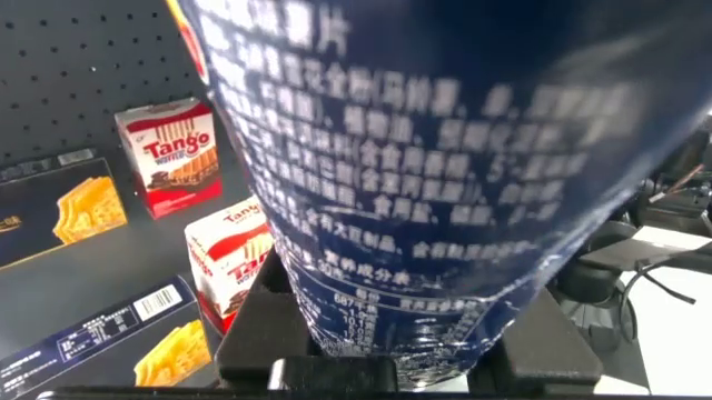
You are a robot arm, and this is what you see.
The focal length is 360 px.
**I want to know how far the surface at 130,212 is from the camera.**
That's 18.6 inches.

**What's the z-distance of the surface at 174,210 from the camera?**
Roughly 19.2 inches.

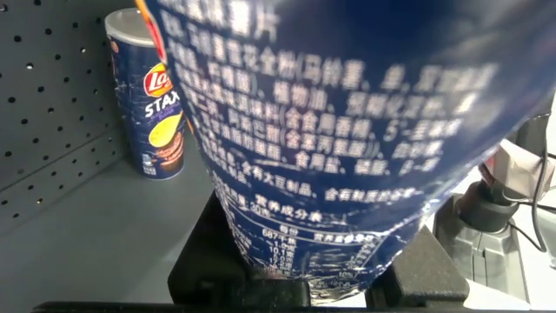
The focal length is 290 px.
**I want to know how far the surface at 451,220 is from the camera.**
That's 17.5 inches.

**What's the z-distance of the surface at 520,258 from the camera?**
Roughly 16.2 inches.

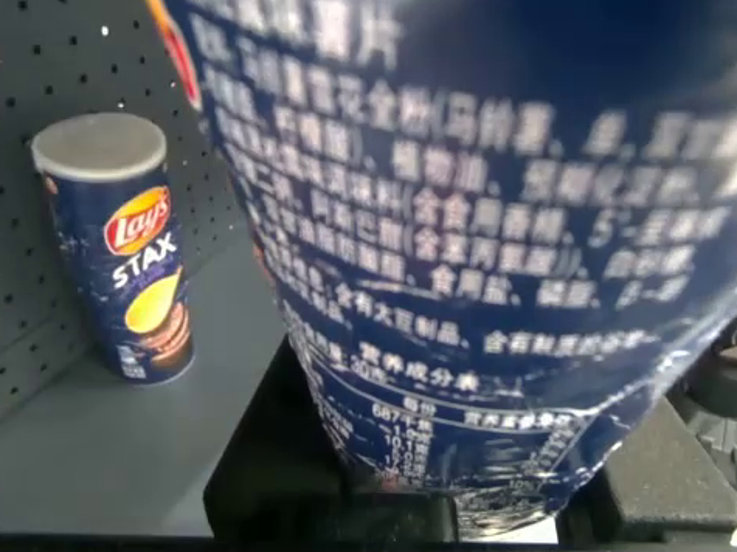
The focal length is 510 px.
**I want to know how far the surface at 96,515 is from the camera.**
That's 12.4 inches.

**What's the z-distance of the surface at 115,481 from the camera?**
Roughly 13.1 inches.

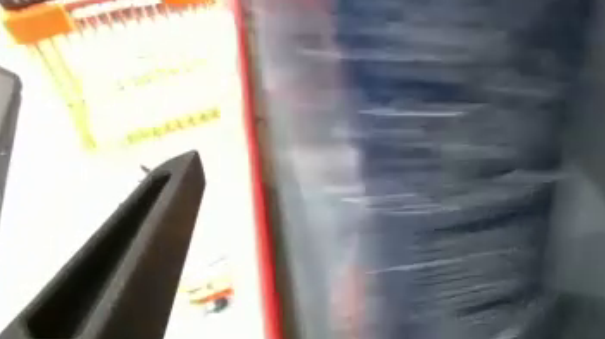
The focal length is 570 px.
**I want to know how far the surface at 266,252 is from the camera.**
That's 10.0 inches.

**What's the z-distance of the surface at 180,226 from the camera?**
Roughly 4.3 inches.

